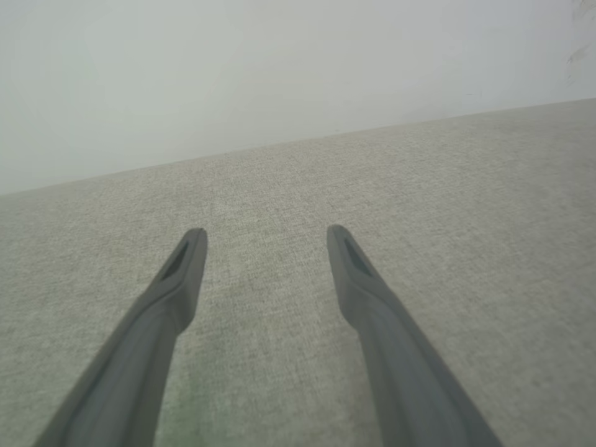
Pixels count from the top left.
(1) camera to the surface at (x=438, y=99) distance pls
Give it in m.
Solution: Estimated at 0.53 meters.
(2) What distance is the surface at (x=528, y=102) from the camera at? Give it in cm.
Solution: The depth is 59 centimeters.
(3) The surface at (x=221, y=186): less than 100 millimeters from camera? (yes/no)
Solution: no
